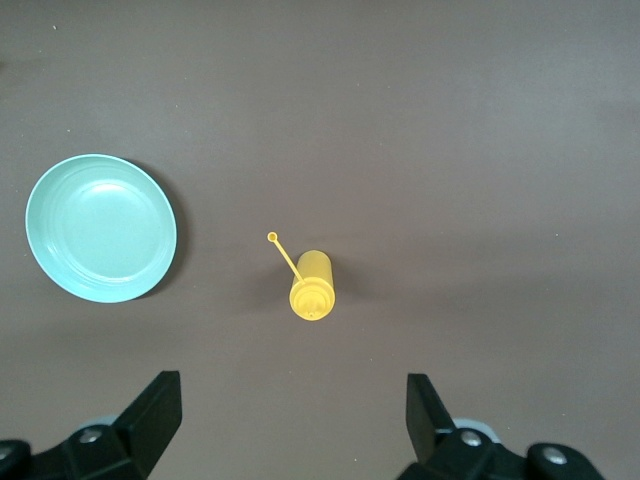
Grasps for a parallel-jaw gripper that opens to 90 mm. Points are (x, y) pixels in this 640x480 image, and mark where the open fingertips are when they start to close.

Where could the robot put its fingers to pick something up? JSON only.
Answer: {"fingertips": [[296, 317], [335, 271]]}

